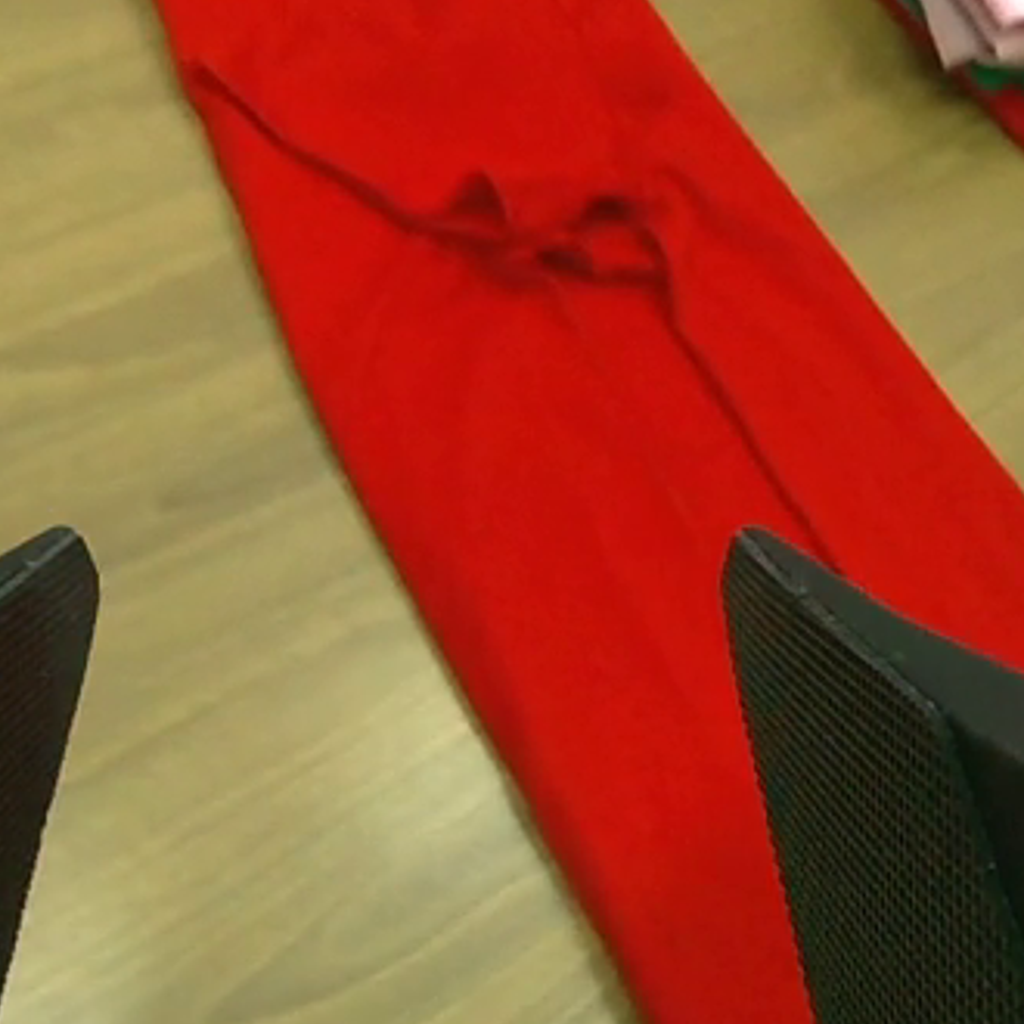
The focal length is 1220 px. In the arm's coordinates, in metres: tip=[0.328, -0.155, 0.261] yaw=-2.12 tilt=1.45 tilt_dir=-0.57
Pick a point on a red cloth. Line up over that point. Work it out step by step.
Red cloth: pixel (584, 342)
Going straight down, the gripper lands at: (267, 911)
Offset right in the image: about 0.103 m
Offset up in the image: about 0.206 m
Image right, in the arm's axes = (cos(yaw), sin(yaw)) = (cos(-2.12), sin(-2.12)) = (-0.522, -0.853)
Image up, in the arm's axes = (-sin(yaw), cos(yaw)) = (0.853, -0.522)
Move = offset right * image right + offset up * image up = 0.103 * (-0.522, -0.853) + 0.206 * (0.853, -0.522) = (0.122, -0.195) m
Goal = tip + move = (0.328, -0.155) + (0.122, -0.195) = (0.450, -0.350) m
Length of the move = sqrt(0.122^2 + (-0.195)^2) = 0.230 m
Lined up before the move (within 0.02 m)? 0.230 >= 0.02, so no
